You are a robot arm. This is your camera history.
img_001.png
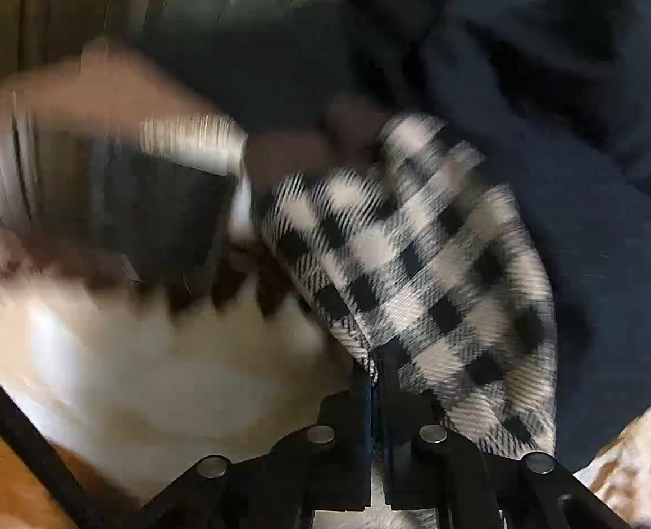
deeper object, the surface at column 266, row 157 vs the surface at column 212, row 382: surface at column 266, row 157
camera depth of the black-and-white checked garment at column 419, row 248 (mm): 127
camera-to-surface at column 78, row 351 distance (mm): 92
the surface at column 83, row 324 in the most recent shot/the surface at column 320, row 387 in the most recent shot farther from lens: surface at column 320, row 387 in the most recent shot
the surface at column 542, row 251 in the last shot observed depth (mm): 116
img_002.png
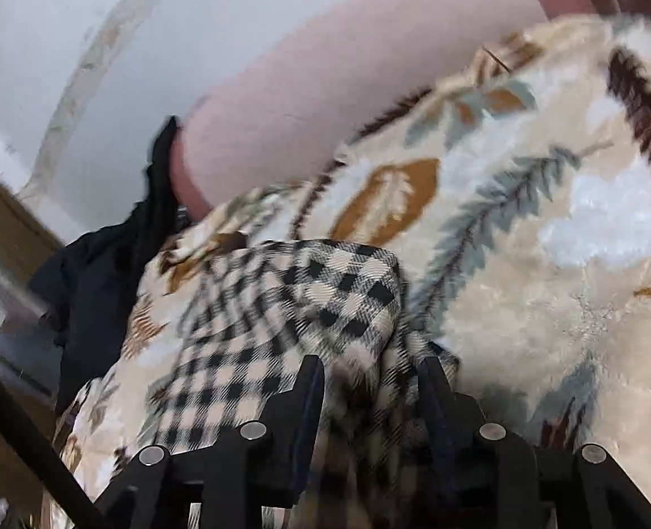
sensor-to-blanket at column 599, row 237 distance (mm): 152
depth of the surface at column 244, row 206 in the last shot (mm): 566
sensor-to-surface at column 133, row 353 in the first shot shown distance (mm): 101
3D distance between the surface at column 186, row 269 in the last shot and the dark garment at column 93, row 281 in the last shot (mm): 223
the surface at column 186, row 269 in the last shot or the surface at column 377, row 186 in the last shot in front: surface at column 377, row 186 in the last shot
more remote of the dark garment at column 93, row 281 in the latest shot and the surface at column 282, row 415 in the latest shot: dark garment at column 93, row 281 in the latest shot
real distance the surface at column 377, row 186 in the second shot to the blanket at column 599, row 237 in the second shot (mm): 247
